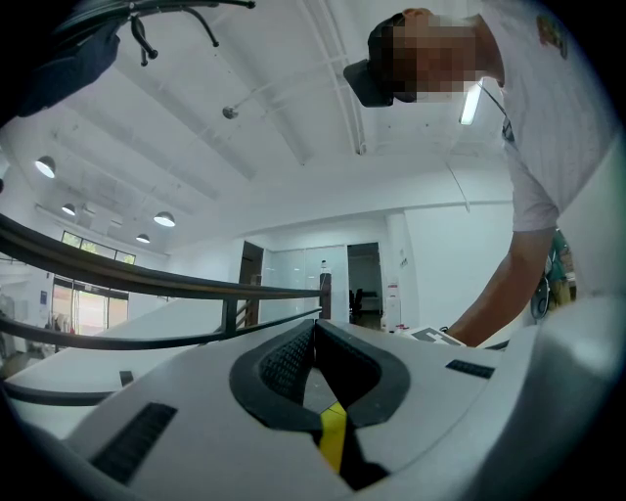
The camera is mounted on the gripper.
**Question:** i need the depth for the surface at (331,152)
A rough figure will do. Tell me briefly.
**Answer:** The camera sees the surface at (331,152) at a depth of 320 centimeters.

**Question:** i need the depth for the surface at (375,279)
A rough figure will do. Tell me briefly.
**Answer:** The camera sees the surface at (375,279) at a depth of 475 centimeters.

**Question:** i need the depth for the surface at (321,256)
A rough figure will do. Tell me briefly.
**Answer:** The camera sees the surface at (321,256) at a depth of 516 centimeters.

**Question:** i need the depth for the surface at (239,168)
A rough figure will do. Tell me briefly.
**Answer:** The camera sees the surface at (239,168) at a depth of 353 centimeters.

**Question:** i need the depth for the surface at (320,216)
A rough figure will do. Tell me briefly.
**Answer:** The camera sees the surface at (320,216) at a depth of 292 centimeters.

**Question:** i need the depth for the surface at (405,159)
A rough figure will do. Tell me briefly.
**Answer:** The camera sees the surface at (405,159) at a depth of 258 centimeters.

